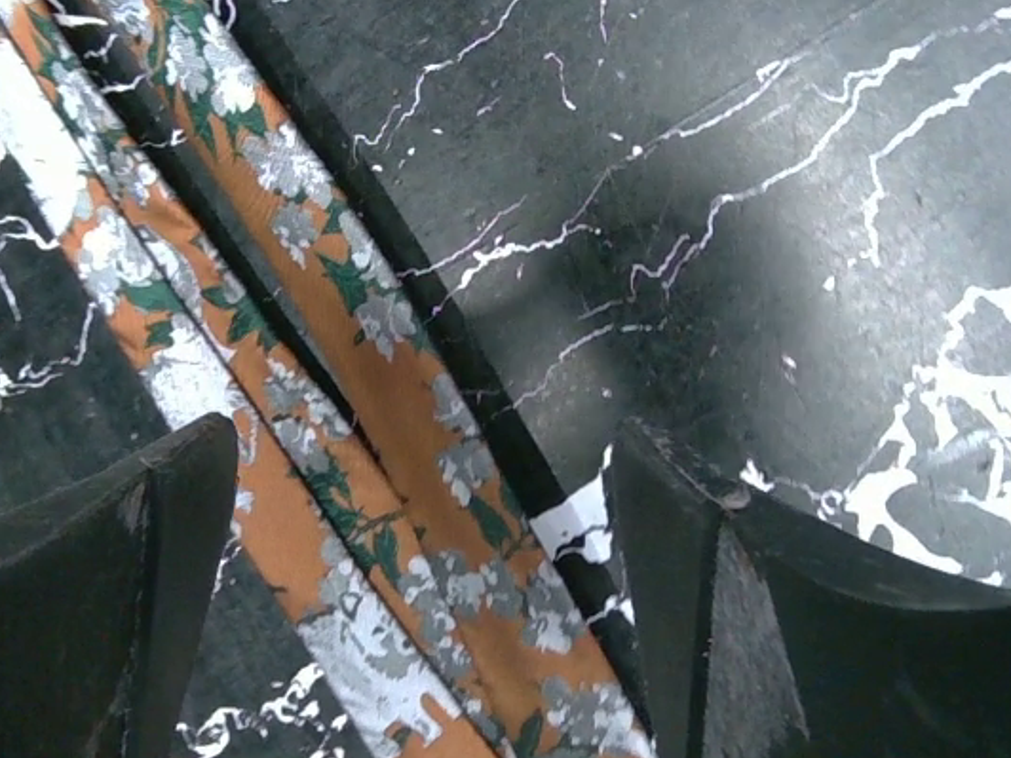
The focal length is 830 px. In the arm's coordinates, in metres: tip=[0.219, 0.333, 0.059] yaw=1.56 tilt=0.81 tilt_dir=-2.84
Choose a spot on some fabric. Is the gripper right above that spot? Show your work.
Fabric: pixel (381, 527)
Going straight down, the gripper lands at: (467, 401)
Offset right in the picture ≈ -0.026 m
Offset up in the picture ≈ -0.034 m
Picture right, in the arm's axes = (cos(yaw), sin(yaw)) = (cos(1.56), sin(1.56)) = (0.011, 1.000)
Picture up, in the arm's axes = (-sin(yaw), cos(yaw)) = (-1.000, 0.011)
Move = offset right · picture right + offset up · picture up = -0.026 · (0.011, 1.000) + (-0.034) · (-1.000, 0.011) = (0.034, -0.026) m
Goal = tip + move = (0.219, 0.333) + (0.034, -0.026) = (0.253, 0.307) m
Length of the move = √(0.034² + (-0.026)²) = 0.043 m
Lined up (within 0.02 m)? 0.043 ≥ 0.02, so no
